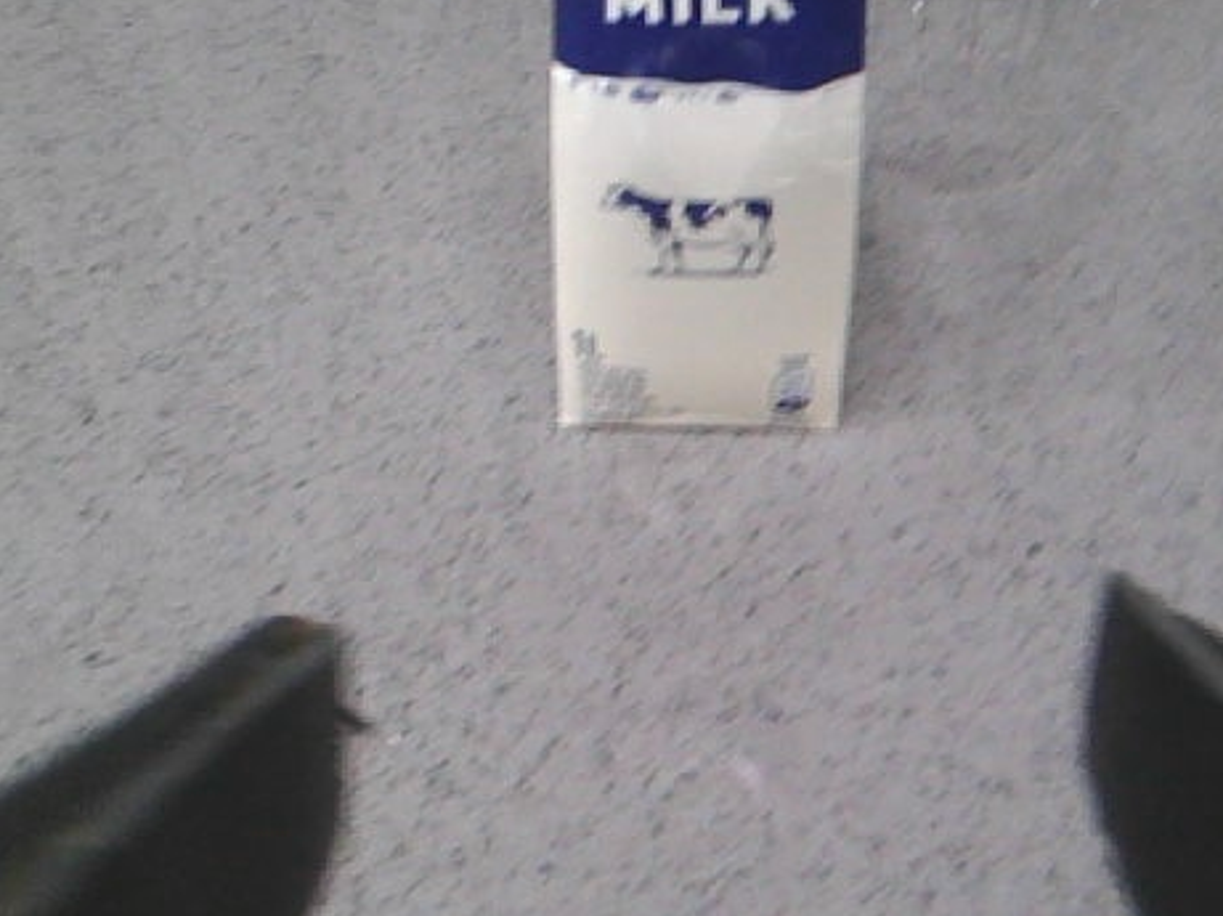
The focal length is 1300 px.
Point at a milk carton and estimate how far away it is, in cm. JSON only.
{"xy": [707, 163], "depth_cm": 27.8}
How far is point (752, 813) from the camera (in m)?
0.269
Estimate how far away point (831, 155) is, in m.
0.280
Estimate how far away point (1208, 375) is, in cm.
36.7
